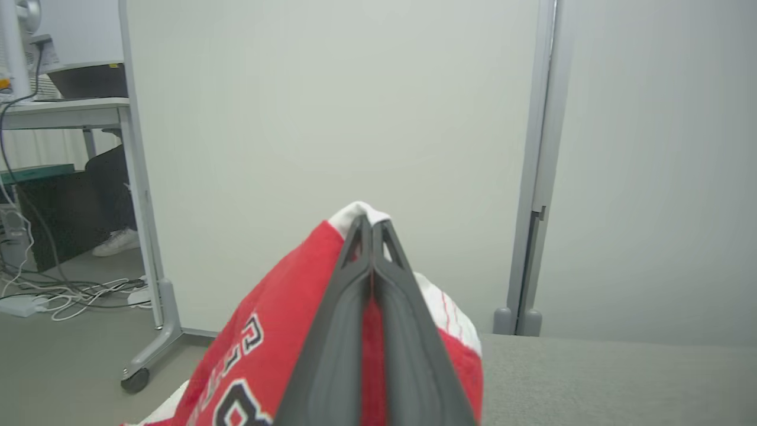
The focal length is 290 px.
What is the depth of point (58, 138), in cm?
155.4
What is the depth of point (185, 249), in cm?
81.0
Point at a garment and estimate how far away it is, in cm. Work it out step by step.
Location: (106, 166)
Opposite edges: (103, 152), (116, 230)
Apparent span = √((116 - 103)² + (230 - 152)²) = 79 px
Physical span ≈ 40.5 cm
Depth = focal length · physical span / apparent span = 290 · 40.5 / 79 = 148.7 cm
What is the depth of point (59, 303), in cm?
107.1
